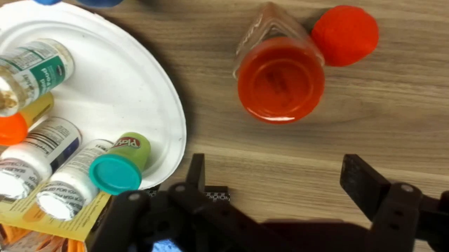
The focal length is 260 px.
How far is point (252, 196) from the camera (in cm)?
33.2
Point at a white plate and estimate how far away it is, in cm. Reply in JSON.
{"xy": [117, 98], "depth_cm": 26.9}
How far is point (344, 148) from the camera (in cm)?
27.6
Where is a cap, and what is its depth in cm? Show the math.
Location: (281, 74)
Edges: (281, 36), (281, 123)
Span in pixels = 123 - 36 = 87 px
True span ~ 4.4 cm
Depth = focal length * true span / span in pixels = 260 * 4.4 / 87 = 13.1 cm
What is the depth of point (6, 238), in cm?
31.4
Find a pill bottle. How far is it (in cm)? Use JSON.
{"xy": [36, 65], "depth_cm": 20.9}
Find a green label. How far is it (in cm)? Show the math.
Location: (49, 71)
Edges: (43, 62), (54, 86)
Span in pixels = sqrt((54 - 43)**2 + (86 - 62)**2) = 26 px
True span ~ 2.3 cm
Depth = focal length * true span / span in pixels = 260 * 2.3 / 26 = 23.0 cm
